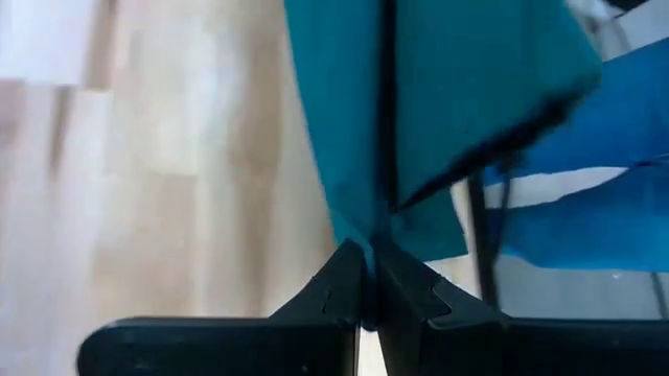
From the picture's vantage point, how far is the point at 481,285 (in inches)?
9.44

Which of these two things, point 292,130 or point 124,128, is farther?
point 292,130

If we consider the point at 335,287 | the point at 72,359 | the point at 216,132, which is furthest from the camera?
the point at 216,132

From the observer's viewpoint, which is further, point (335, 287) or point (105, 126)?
point (105, 126)

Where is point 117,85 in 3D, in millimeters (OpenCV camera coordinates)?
(-113, -54, 172)

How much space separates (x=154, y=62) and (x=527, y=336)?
0.21 meters

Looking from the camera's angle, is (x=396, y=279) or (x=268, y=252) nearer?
(x=396, y=279)

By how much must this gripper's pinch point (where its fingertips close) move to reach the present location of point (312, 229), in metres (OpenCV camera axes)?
(-0.025, 0.003, 0.089)

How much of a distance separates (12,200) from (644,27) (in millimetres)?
3178

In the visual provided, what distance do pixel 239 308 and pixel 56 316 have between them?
77mm

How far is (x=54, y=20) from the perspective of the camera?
16.7cm

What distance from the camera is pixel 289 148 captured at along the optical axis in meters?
0.20

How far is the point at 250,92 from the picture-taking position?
0.20 meters

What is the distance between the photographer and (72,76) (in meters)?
0.17

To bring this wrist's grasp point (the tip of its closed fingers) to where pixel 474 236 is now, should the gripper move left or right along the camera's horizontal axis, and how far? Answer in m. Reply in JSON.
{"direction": "right", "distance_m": 0.090}

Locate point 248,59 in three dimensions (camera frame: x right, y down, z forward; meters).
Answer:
(-0.054, -0.080, 0.204)

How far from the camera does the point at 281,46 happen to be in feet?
0.70

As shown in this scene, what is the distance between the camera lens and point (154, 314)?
0.520 ft

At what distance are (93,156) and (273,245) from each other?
98 millimetres

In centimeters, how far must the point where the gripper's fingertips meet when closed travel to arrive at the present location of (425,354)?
5.2

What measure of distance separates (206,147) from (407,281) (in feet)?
0.48

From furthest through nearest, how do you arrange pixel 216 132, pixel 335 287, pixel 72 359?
pixel 216 132
pixel 72 359
pixel 335 287

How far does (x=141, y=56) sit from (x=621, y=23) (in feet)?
9.43

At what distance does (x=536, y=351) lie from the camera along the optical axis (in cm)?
3.5

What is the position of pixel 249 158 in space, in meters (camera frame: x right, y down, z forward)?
(-0.050, -0.019, 0.192)

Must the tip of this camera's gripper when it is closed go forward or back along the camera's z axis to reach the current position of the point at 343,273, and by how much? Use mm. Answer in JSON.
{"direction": "back", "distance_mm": 34}

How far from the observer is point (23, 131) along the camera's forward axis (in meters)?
0.15
